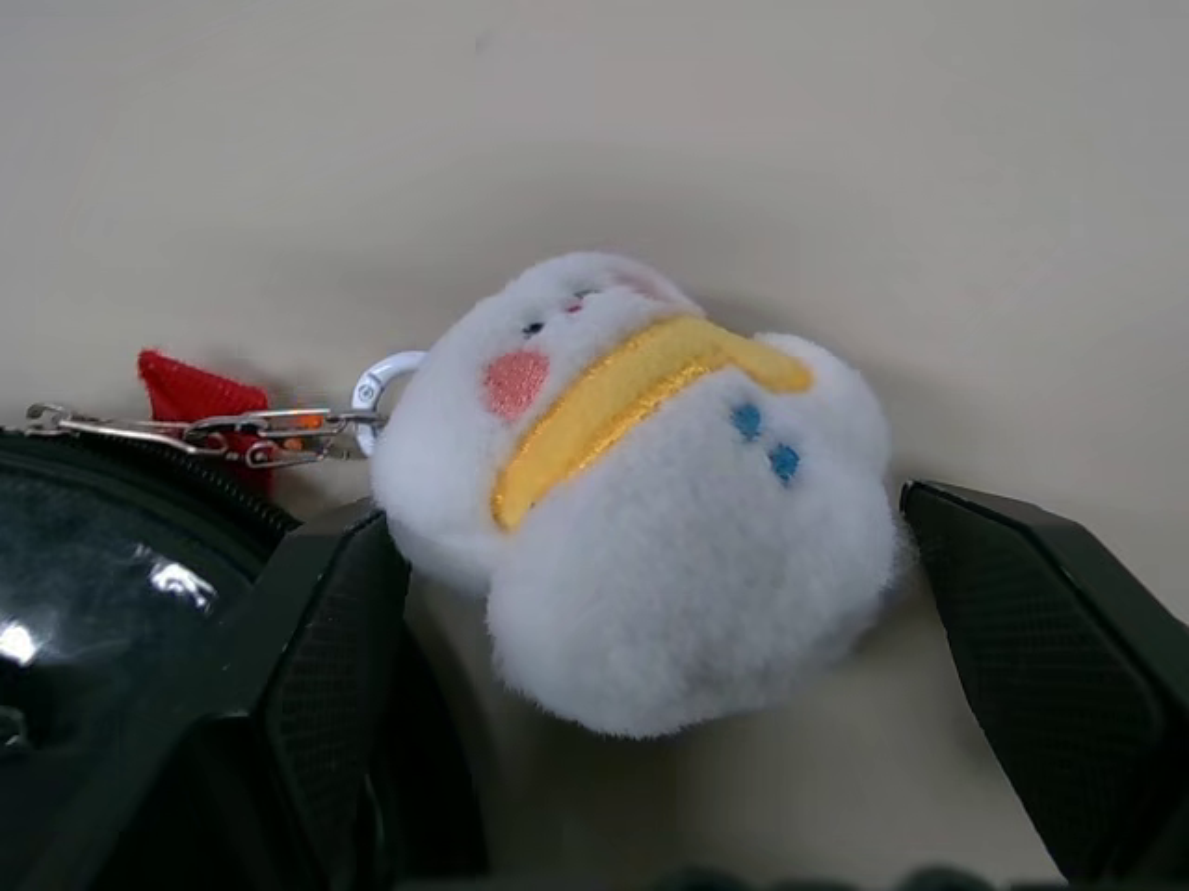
Query: Hey, how wide's the small white plush charm at x=641, y=494?
Result: The small white plush charm at x=641, y=494: about 0.056 m.
Query: Say the depth of the metal clasp at x=261, y=433.
Result: It's about 0.116 m away.
Query: Tell me the distance between the camera and the small white plush charm at x=641, y=494.
Result: 0.078 m, roughly.
